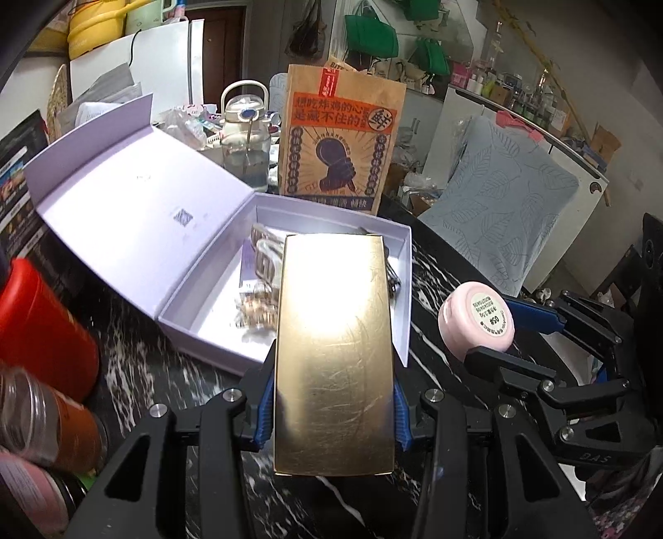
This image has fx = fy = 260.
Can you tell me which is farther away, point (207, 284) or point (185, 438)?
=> Point (207, 284)
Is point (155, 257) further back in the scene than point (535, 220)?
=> No
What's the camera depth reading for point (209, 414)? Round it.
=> About 7 centimetres
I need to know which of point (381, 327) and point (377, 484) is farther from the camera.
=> Point (377, 484)
